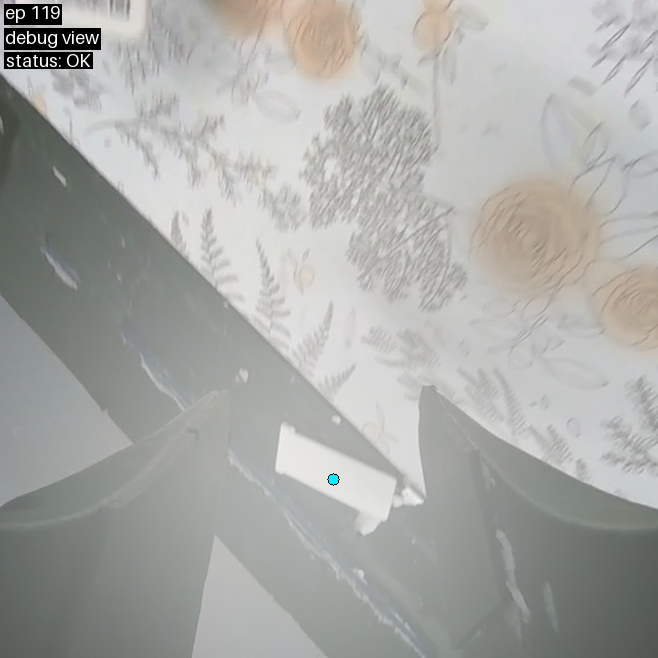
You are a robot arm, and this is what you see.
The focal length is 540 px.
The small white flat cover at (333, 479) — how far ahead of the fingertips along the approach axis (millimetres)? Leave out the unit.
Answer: 30
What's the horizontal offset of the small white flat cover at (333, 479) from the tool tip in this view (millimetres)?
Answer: 3 right
